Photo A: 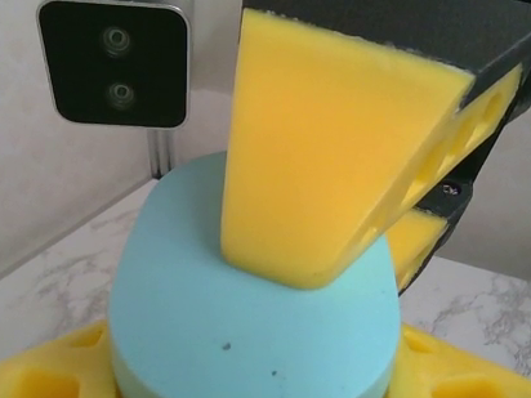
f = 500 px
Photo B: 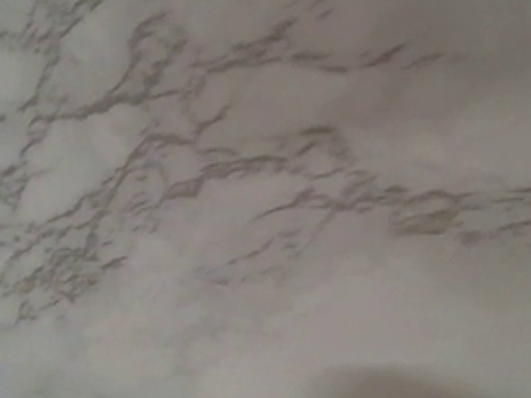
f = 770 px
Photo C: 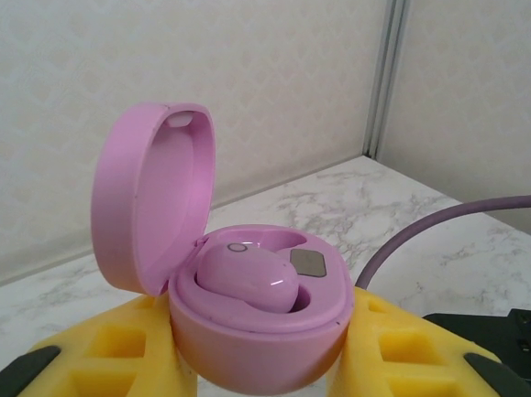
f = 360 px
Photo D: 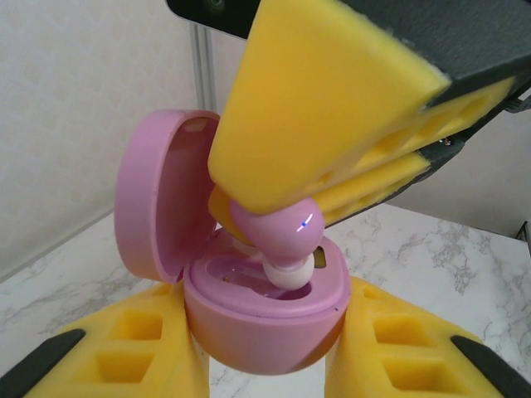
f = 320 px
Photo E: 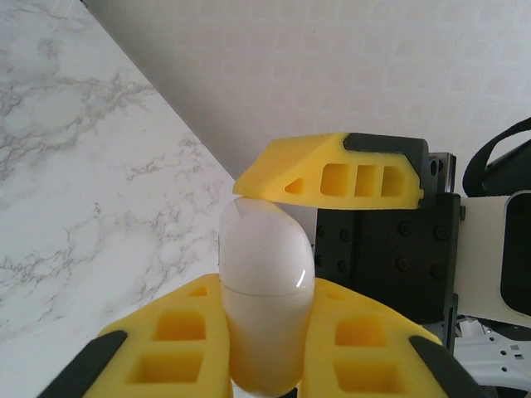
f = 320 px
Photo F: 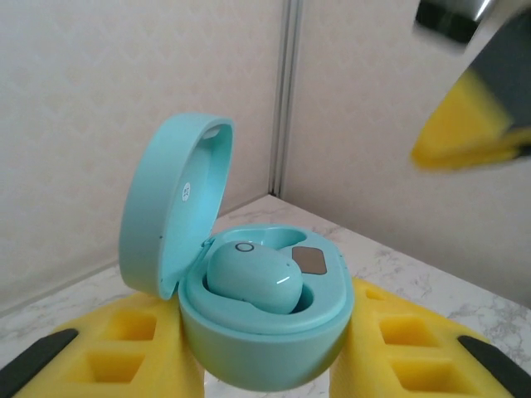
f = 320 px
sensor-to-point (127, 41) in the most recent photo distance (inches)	19.9
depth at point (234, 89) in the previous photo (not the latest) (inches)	25.1
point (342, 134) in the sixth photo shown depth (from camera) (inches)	31.2
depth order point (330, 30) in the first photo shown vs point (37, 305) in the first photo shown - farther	point (37, 305) in the first photo shown
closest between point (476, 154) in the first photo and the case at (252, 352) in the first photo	case at (252, 352) in the first photo
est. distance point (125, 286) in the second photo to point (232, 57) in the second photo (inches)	2.0
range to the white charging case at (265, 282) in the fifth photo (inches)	2.4
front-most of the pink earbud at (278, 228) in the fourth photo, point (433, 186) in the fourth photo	pink earbud at (278, 228) in the fourth photo
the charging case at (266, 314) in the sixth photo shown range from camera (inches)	2.4
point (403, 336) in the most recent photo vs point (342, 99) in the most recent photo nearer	point (403, 336) in the most recent photo
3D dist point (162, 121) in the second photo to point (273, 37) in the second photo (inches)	1.0
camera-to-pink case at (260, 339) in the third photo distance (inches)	2.3
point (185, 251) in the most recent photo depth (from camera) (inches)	3.2
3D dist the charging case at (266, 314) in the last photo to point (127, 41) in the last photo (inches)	22.1
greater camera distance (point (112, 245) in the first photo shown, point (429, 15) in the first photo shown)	point (112, 245) in the first photo shown
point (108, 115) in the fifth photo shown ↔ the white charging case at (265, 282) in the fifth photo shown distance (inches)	20.4
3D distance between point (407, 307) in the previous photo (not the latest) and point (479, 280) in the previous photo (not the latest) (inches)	1.2
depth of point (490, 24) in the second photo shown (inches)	3.5
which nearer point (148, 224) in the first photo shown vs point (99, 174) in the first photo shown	point (148, 224) in the first photo shown
